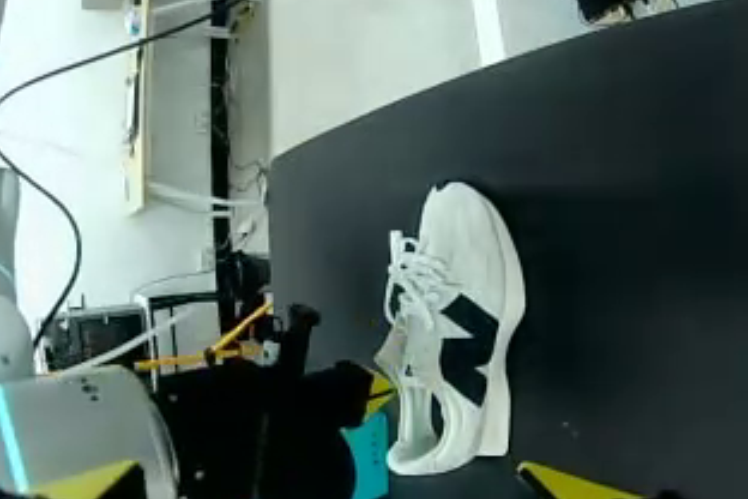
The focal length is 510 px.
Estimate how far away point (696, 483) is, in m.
0.298
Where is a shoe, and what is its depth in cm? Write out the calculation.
Location: (451, 277)
Edge pixels: (434, 470), (468, 187)
Apparent size = sqrt((468 - 434)**2 + (470 - 187)**2) = 285 px
Actual size ~ 27.6 cm
Distance from the camera = focal length * actual size / apparent size = 510 * 27.6 / 285 = 49.4 cm
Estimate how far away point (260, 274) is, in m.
2.828
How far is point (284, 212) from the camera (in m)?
0.931
